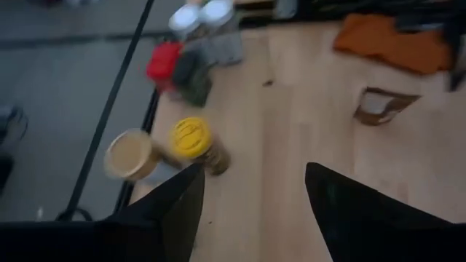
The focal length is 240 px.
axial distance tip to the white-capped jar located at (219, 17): 27.8 cm
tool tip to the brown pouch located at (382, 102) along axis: 29.9 cm
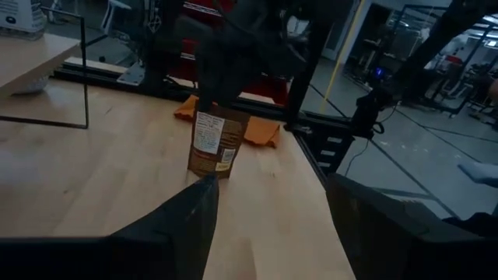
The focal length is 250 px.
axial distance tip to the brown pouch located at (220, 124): 25.1 cm
